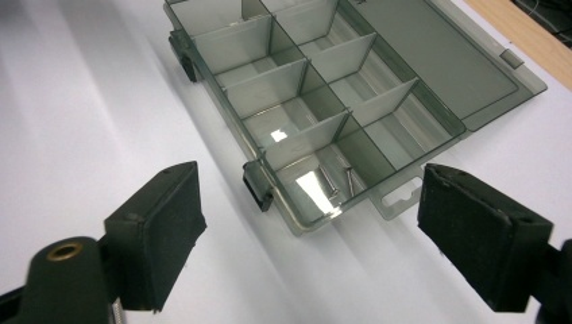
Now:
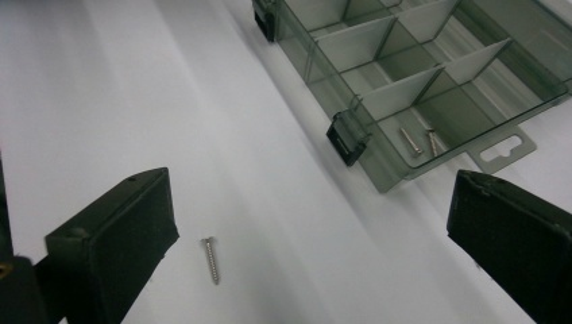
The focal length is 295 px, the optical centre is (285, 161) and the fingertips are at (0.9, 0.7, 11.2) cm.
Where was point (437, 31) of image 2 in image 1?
[360, 64]
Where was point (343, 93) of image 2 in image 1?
[249, 144]
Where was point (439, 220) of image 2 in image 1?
[352, 259]
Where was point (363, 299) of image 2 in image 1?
out of view
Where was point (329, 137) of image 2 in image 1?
[245, 182]
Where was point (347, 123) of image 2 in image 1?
[254, 174]
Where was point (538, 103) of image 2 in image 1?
[448, 138]
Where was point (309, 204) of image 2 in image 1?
[224, 253]
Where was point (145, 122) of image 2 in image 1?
[59, 175]
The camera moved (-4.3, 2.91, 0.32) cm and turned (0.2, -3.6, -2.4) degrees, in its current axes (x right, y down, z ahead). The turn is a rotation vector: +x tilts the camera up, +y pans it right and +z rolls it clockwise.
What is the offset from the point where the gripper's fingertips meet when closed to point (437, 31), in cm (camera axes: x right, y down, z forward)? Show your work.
In image 1: (360, 64)
Lens distortion: small
Corrected for the turn = (360, 64) rotated by (-0.2, 3.6, 2.4) degrees = (384, 67)
Shift in x = 384 − 437 = -53 px
Pixels from centre = 384 − 285 = 99 px
Depth = (focal length × move right − pixels from centre × move ahead) / shift = (295 × (-4.3) − 99 × 0.32) / (-53) = (-1268.5 − 31.68) / (-53) = -1300.18 / (-53) = 24.5 cm
Right of the camera ≈ 12.8 cm
Down from the camera ≈ -10.9 cm
From the fingertips = (right, down, depth) − fingertips = (12.8, -10.9, 24.5) − (0.9, 0.7, 11.2) = (11.9, -11.6, 13.3) cm
If I closed now, would that point be between the fingertips? no
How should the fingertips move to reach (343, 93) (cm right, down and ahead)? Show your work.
In image 1: (249, 144)
Lens distortion: small
Corrected for the turn = (249, 144) rotated by (-0.2, 3.6, 2.4) degrees = (268, 144)
Shift in x = 268 − 343 = -75 px
Pixels from centre = 268 − 285 = -17 px
Depth = (focal length × move right − pixels from centre × move ahead) / shift = (295 × (-4.3) − (-17) × 0.32) / (-75) = (-1268.5 − (-5.44)) / (-75) = -1263.06 / (-75) = 16.8 cm
Right of the camera = (x − centre x) × depth / focal length = (343 − 285) × 16.8 / 295 = 3.3 cm
Down from the camera = (y − centre y) × depth / focal length = (93 − 161) × 16.8 / 295 = -3.9 cm
From the fingertips = (right, down, depth) − fingertips = (3.3, -3.9, 16.8) − (0.9, 0.7, 11.2) = (2.4, -4.6, 5.6) cm
If I closed now, would that point be between the fingertips? no
